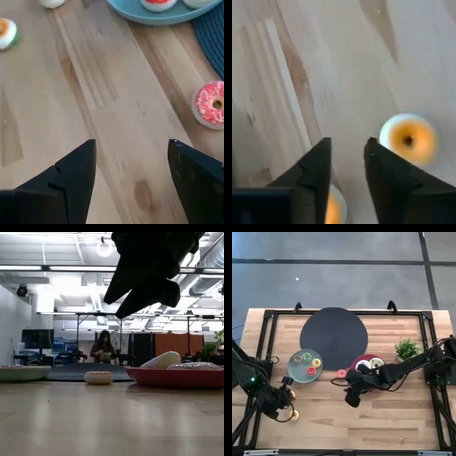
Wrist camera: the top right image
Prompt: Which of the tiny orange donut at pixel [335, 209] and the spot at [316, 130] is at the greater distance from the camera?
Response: The spot at [316, 130] is further away.

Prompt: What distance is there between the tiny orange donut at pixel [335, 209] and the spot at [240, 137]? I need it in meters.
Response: Roughly 0.112 m.

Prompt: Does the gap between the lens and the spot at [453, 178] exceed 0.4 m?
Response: Nope.

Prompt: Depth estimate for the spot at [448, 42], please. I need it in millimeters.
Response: Roughly 209 mm.

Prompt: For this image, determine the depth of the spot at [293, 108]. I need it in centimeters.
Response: About 19.6 cm.

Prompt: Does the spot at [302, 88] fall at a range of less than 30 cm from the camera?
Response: Yep.

